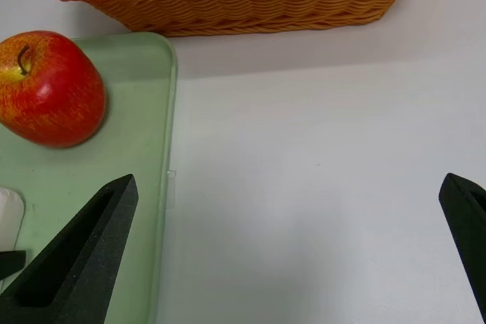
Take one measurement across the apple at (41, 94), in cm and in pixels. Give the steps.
Physical size ≈ 7.5 cm
Edge pixels: (21, 136), (69, 39)
Size in pixels = √((69 - 21)² + (136 - 39)²) = 108 px
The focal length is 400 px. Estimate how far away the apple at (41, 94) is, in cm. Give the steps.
Depth = focal length × physical size / size in pixels = 400 × 7.5 / 108 = 27.8 cm
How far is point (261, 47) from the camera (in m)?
0.332
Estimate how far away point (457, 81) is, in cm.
29.9
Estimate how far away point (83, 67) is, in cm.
27.7
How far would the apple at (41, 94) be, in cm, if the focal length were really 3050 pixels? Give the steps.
Depth = focal length × physical size / size in pixels = 3050 × 7.5 / 108 = 211.8 cm
